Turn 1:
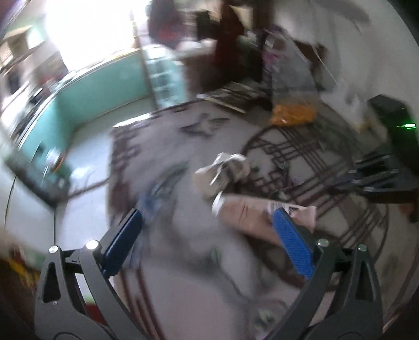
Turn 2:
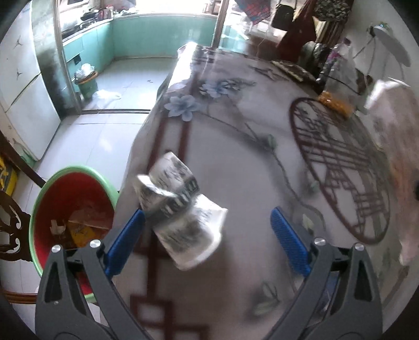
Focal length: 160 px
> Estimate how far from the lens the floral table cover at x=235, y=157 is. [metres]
0.204
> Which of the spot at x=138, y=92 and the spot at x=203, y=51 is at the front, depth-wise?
spot at x=203, y=51
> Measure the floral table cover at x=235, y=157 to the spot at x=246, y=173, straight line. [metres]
0.025
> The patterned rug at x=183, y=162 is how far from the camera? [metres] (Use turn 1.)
0.333
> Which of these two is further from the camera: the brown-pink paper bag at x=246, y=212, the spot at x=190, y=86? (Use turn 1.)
spot at x=190, y=86
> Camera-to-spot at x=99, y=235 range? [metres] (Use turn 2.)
0.260
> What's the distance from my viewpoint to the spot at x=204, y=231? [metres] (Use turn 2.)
0.109
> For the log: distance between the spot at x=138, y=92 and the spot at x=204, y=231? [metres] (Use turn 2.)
1.679
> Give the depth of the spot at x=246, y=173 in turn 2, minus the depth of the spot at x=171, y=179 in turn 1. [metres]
-0.116
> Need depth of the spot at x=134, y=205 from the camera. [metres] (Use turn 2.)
0.148
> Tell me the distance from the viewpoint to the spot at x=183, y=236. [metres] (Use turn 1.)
0.238
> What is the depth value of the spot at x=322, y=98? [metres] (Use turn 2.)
0.380
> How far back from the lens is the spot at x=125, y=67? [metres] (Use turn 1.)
1.663
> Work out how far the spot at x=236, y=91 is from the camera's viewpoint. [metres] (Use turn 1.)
0.444
